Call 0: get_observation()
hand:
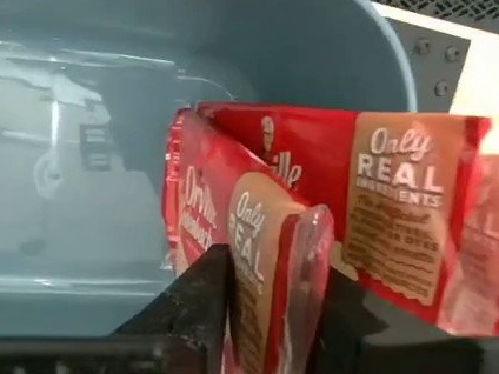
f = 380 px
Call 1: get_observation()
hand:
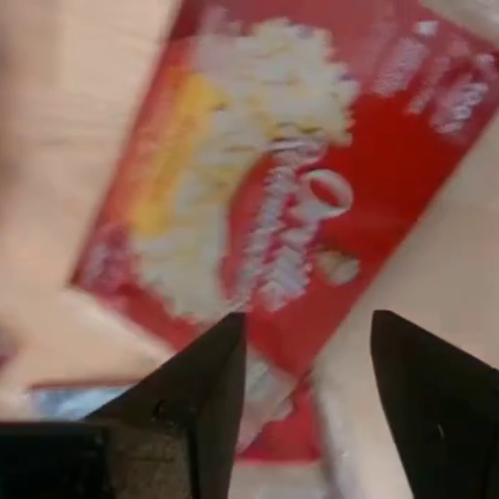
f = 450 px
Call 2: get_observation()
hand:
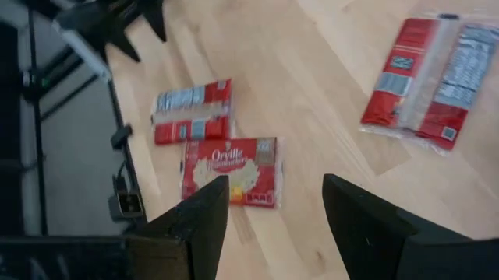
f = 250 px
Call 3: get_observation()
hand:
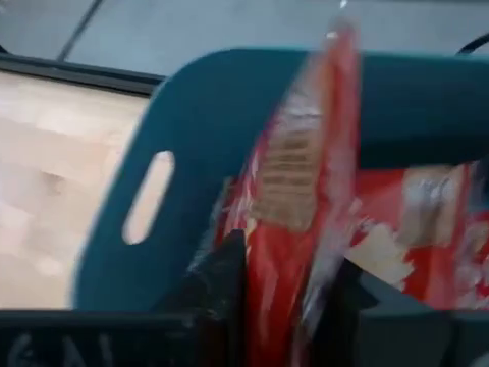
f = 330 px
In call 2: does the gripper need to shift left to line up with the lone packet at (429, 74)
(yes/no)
No
